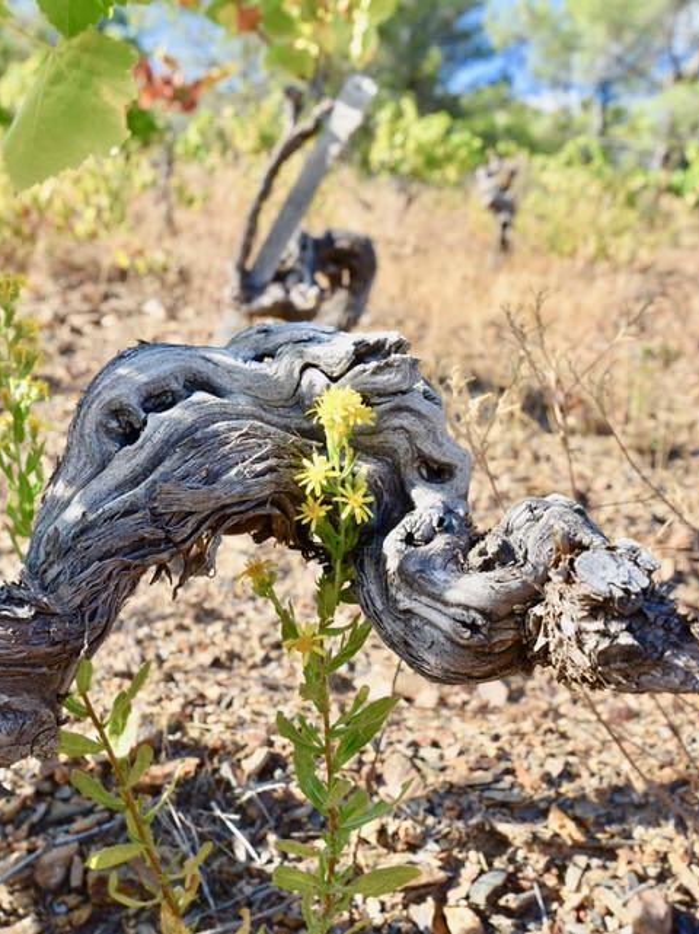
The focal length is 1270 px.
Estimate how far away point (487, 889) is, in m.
0.64
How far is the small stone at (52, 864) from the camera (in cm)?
63.5
